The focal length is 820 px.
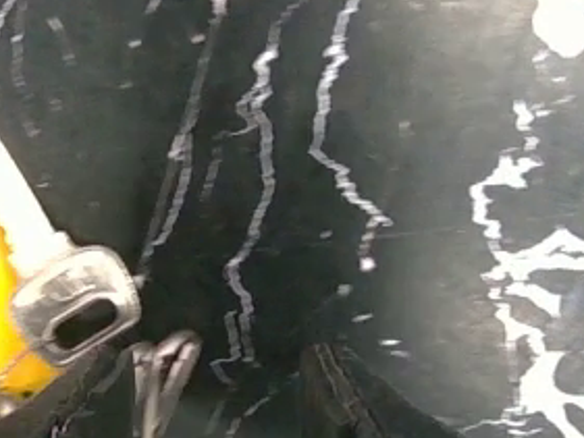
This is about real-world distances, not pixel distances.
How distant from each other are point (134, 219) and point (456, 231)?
6.5 cm

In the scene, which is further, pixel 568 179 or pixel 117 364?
pixel 568 179

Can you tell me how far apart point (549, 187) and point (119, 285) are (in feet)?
0.289

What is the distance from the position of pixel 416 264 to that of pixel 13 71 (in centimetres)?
8.9

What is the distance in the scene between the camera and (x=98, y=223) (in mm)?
167

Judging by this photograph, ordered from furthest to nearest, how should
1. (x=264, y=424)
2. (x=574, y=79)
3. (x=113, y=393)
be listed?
(x=264, y=424)
(x=574, y=79)
(x=113, y=393)

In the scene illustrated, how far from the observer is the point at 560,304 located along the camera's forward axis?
0.168 m

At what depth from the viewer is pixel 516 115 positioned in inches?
6.23

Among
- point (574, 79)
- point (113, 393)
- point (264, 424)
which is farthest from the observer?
point (264, 424)

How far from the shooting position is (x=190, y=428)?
0.179 m

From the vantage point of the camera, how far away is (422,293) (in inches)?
6.62

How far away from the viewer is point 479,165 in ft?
0.528

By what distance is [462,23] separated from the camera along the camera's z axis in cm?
15.4

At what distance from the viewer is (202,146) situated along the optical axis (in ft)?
0.532

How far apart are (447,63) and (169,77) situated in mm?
53

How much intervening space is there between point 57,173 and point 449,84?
0.261 ft

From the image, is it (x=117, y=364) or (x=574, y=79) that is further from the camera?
(x=574, y=79)

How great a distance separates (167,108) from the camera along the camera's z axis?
0.161 metres

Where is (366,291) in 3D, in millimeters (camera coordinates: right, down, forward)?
(15, 15, 169)

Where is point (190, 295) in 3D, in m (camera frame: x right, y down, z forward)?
(-0.022, 0.016, 0.171)

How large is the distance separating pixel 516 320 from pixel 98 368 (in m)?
0.087

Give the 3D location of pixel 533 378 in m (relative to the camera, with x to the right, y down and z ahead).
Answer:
(0.050, 0.033, 0.172)
